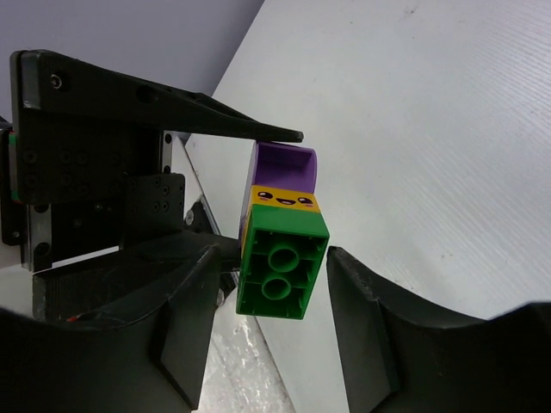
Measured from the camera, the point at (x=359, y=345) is 9.1 cm away.
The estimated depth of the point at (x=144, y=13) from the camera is 55.3 cm.
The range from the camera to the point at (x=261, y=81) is 55.2 cm.
